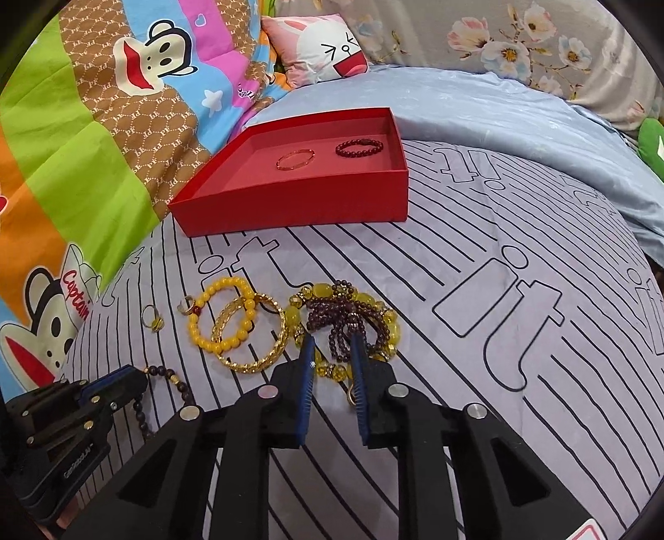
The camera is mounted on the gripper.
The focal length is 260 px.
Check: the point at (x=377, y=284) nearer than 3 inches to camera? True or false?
False.

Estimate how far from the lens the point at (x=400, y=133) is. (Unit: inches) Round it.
14

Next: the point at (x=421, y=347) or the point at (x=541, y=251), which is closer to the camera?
point at (x=421, y=347)

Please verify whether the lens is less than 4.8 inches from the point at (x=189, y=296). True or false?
False.

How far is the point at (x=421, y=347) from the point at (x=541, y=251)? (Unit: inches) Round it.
6

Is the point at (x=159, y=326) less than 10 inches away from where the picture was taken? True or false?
True.

